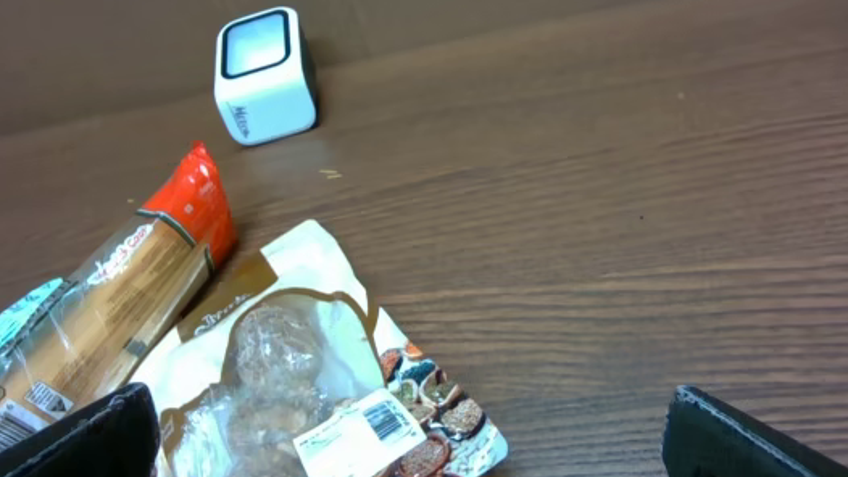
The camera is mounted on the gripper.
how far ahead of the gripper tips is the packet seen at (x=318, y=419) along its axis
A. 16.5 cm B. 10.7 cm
B
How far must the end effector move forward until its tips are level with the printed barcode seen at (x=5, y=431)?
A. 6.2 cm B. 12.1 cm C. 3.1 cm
B
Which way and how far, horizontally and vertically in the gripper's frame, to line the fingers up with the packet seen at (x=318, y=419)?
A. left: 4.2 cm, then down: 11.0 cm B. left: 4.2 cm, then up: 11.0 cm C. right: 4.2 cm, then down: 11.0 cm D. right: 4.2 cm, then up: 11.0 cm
A
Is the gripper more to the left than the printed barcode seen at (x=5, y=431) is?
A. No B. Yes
A
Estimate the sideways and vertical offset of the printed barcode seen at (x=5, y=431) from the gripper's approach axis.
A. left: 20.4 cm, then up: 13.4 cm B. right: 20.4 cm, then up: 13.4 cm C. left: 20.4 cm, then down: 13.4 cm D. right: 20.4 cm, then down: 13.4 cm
C
